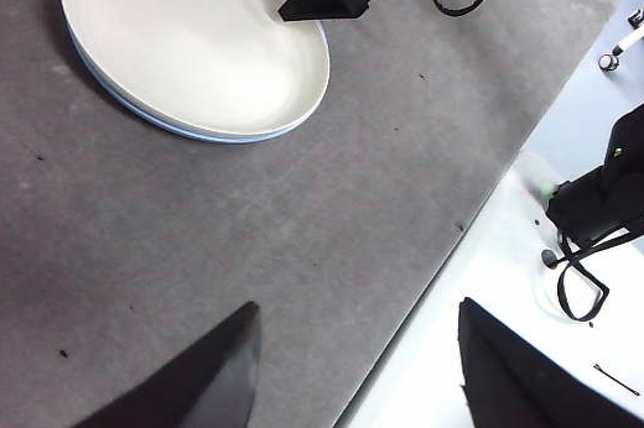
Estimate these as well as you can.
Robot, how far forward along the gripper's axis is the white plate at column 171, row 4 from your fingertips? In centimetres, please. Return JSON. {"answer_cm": 36.5}
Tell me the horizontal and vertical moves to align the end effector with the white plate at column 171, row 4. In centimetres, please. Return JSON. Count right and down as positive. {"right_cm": -15.2, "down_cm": -4.6}
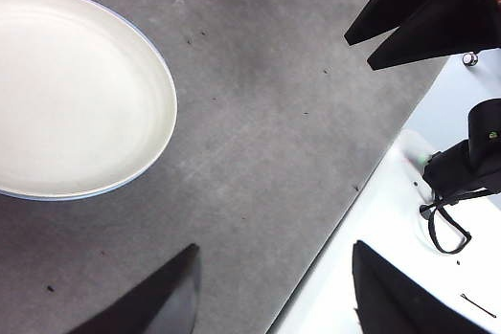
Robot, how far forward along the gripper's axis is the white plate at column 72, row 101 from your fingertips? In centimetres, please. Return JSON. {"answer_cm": 24.8}
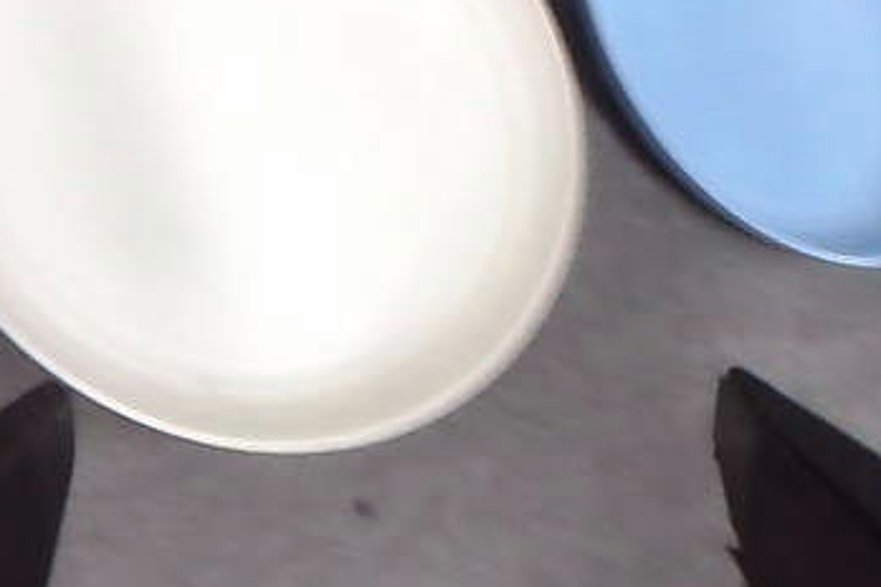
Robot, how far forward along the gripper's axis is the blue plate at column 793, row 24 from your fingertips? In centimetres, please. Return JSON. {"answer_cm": 34.4}
